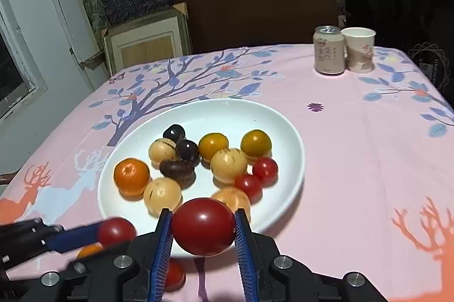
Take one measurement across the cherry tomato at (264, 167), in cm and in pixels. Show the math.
Physical size ≈ 3.1 cm
Opposite edges: (257, 159), (275, 181)
Size in pixels = √((275 - 257)² + (181 - 159)²) = 28 px
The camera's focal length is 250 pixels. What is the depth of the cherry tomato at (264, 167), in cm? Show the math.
Depth = focal length × physical size / size in pixels = 250 × 3.1 / 28 = 27.7 cm
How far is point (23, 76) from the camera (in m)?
1.14
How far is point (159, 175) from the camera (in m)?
0.33
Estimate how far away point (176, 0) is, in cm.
123.1
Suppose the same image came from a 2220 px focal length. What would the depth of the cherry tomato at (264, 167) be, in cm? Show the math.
Depth = focal length × physical size / size in pixels = 2220 × 3.1 / 28 = 245.8 cm
